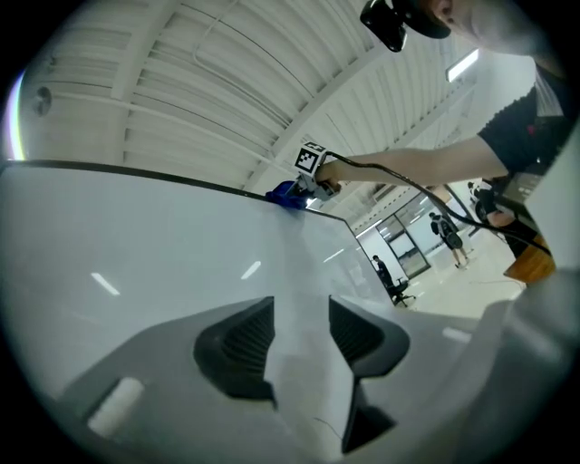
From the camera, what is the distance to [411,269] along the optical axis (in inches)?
153.98

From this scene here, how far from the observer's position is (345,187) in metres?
2.395

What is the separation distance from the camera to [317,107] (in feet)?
3.361

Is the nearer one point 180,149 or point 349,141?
point 180,149

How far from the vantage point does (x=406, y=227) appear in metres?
4.246

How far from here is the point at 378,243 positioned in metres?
4.714

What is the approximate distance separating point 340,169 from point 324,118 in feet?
4.668

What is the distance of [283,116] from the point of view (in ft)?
3.713

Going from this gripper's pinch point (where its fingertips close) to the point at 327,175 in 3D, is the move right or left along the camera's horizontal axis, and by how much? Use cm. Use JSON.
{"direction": "right", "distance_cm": 7.5}

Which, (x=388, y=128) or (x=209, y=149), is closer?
(x=209, y=149)

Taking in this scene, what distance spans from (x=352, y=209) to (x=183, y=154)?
3.454 metres

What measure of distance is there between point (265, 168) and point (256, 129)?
426 millimetres

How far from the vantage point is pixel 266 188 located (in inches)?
70.21

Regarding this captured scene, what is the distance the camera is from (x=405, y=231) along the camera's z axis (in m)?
4.240

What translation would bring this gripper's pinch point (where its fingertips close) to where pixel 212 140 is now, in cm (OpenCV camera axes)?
(-79.8, -92.1, 93.9)

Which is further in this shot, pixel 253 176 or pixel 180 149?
pixel 253 176

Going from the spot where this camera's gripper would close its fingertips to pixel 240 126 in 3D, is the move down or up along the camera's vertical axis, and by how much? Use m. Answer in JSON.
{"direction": "up", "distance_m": 1.056}

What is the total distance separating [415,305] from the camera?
223.2cm

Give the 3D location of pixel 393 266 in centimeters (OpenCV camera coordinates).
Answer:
(349.8, 124.7, 423.6)

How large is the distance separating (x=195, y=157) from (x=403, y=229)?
592.3cm

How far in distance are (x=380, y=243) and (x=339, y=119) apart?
4646mm

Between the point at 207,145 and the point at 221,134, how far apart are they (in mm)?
169

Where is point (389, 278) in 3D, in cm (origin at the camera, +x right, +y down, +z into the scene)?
(244.5, 122.3, 310.0)

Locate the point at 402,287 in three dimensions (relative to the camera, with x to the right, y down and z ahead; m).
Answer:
(2.662, 1.389, 2.778)

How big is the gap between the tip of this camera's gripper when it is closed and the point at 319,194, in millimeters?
318
